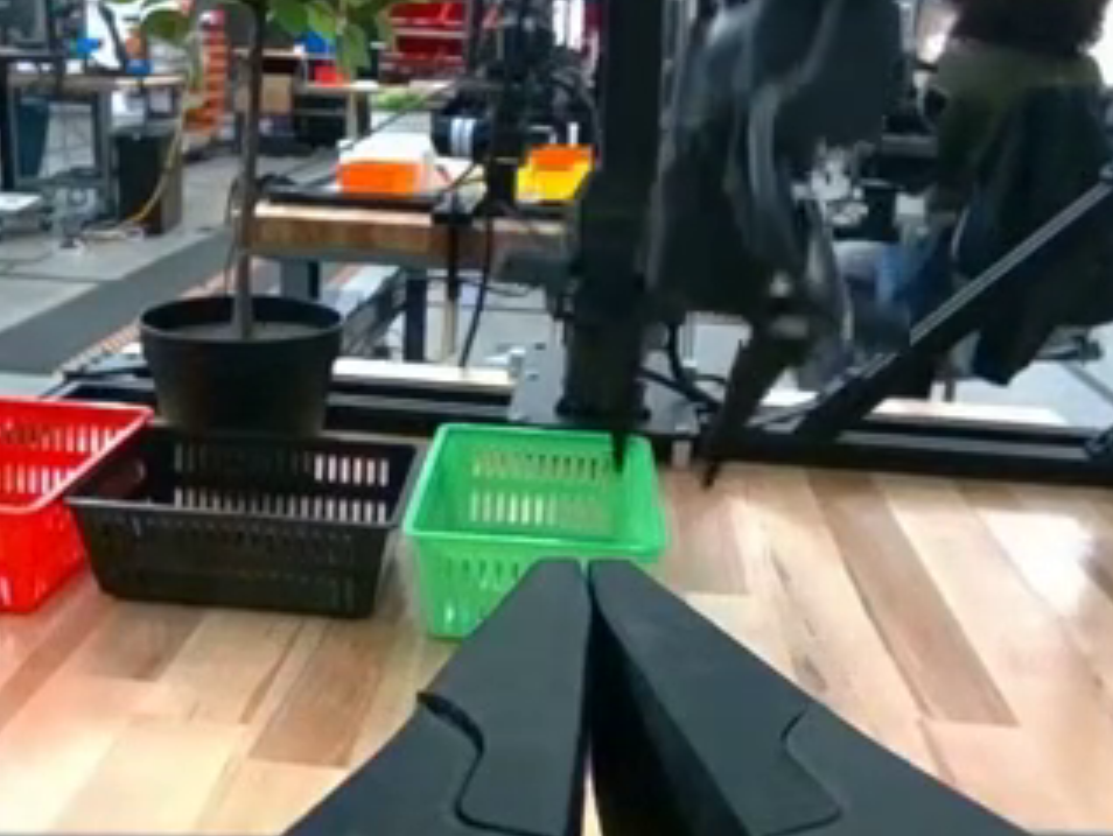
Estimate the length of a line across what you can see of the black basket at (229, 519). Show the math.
Physical size ≈ 14.9 cm
Edge pixels: (70, 509), (388, 530)
Size in the image = sqrt((388 - 70)^2 + (530 - 509)^2) = 319 px
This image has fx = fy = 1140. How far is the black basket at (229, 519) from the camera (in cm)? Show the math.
Distance from the camera = focal length * physical size / size in the image = 1140 * 14.9 / 319 = 53.2 cm
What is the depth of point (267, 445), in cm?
64.3
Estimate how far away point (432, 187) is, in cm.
201.3
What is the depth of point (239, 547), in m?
0.53
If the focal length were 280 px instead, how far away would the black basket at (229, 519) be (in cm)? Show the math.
Distance from the camera = focal length * physical size / size in the image = 280 * 14.9 / 319 = 13.1 cm
